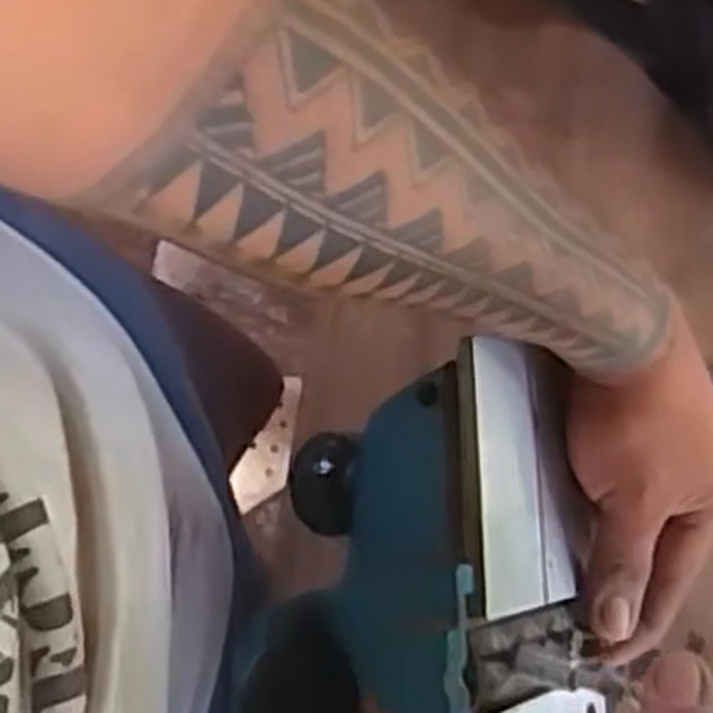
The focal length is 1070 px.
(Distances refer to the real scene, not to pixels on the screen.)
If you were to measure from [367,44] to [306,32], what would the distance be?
0.021 meters

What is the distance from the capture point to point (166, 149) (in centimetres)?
29.3

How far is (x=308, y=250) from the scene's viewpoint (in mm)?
334

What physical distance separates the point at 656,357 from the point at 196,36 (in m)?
0.238

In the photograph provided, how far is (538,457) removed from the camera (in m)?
0.451

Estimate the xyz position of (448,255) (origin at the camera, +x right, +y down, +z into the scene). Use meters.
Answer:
(0.031, -0.034, 0.354)

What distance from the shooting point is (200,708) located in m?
0.495

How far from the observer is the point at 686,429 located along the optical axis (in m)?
0.433

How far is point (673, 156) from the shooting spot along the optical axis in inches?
21.77

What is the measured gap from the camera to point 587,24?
1.885ft

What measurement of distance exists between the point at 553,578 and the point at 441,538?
6.8cm

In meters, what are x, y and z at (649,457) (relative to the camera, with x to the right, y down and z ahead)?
(0.120, 0.040, 0.432)

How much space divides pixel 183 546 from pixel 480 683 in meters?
0.147

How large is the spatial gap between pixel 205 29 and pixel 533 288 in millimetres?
164

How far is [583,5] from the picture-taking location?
0.573 m

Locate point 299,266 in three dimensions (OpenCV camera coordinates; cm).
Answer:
(-1.7, -2.9, 33.9)

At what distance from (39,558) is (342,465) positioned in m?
0.208

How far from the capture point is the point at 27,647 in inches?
11.57
